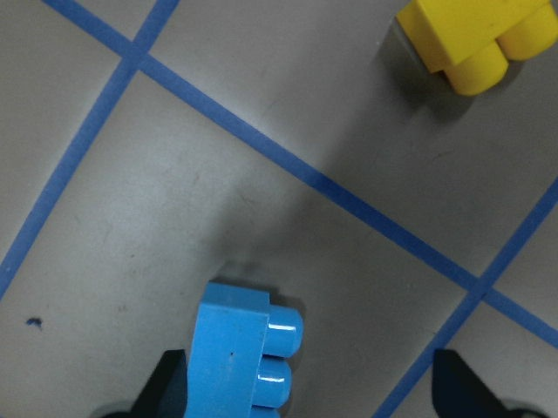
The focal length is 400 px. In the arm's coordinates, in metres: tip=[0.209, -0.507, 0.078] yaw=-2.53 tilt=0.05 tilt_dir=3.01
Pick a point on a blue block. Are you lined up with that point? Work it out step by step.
Blue block: at (245, 335)
Going straight down, the gripper lands at: (297, 286)
Error right in the image: about -0.030 m
Error up in the image: about -0.017 m
Image right, in the arm's axes = (cos(yaw), sin(yaw)) = (cos(-2.53), sin(-2.53)) = (-0.819, -0.574)
Image up, in the arm's axes = (-sin(yaw), cos(yaw)) = (0.574, -0.819)
Move = error right * image right + error up * image up = -0.030 * (-0.819, -0.574) + (-0.017) * (0.574, -0.819) = (0.015, 0.031) m
New position = tip + move = (0.209, -0.507) + (0.015, 0.031) = (0.224, -0.476) m
Length of the move = sqrt(0.015^2 + 0.031^2) = 0.034 m
Lined up (within 0.02 m)? 0.034 >= 0.02, so no
